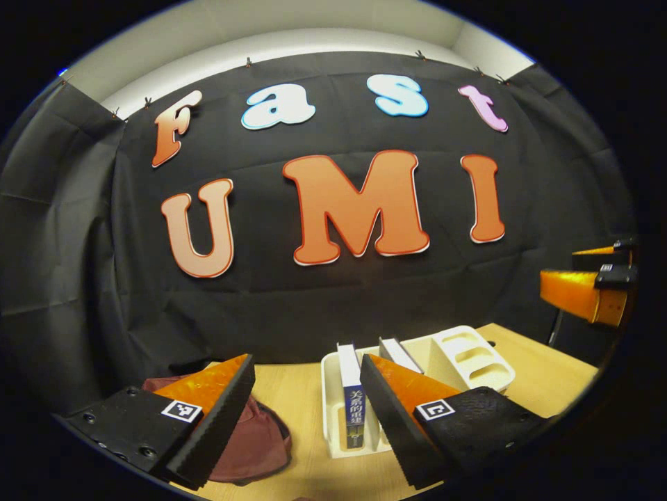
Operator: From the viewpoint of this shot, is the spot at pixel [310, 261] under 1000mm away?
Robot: yes
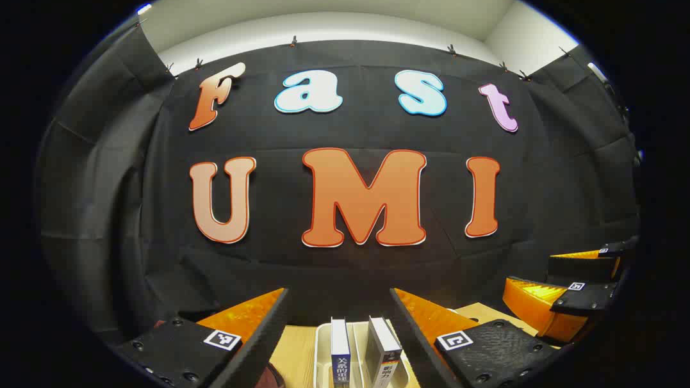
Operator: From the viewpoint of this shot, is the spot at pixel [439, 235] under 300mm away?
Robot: no
